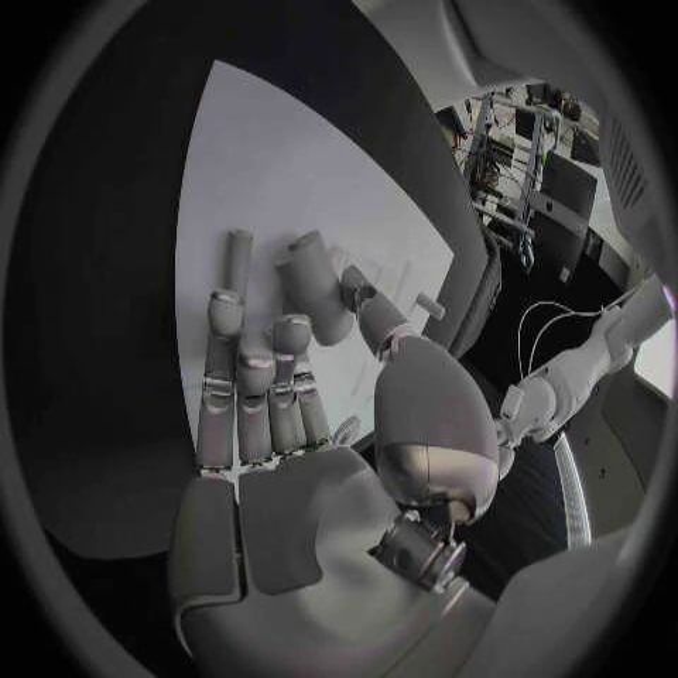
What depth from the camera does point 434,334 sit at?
0.431 metres

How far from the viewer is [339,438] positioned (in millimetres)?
300

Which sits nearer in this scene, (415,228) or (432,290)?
(415,228)

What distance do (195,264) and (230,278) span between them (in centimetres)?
2.4

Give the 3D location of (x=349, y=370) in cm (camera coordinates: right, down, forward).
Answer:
(2.1, 3.3, 24.1)

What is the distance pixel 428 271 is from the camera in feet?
0.857

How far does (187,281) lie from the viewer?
0.090 metres

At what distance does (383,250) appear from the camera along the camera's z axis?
0.181 metres

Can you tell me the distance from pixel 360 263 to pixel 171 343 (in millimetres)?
161

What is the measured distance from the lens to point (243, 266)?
9.4 cm

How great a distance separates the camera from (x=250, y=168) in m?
0.085

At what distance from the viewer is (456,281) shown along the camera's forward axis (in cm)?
38.9

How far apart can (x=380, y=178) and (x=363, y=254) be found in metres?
0.057

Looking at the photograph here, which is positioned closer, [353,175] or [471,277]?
[353,175]

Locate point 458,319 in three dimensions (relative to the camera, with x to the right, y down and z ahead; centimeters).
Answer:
(43.0, -5.0, 57.2)

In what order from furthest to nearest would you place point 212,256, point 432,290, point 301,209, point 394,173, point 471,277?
point 471,277 → point 432,290 → point 394,173 → point 301,209 → point 212,256

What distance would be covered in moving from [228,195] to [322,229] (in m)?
0.069

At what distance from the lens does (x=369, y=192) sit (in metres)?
0.140

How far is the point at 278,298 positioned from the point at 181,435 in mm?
134

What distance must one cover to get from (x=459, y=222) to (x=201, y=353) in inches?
15.66

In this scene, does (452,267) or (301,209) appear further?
(452,267)

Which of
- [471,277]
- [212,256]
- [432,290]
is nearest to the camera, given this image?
[212,256]

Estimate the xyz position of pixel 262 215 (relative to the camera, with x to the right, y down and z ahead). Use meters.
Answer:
(-0.043, -0.059, 0.102)
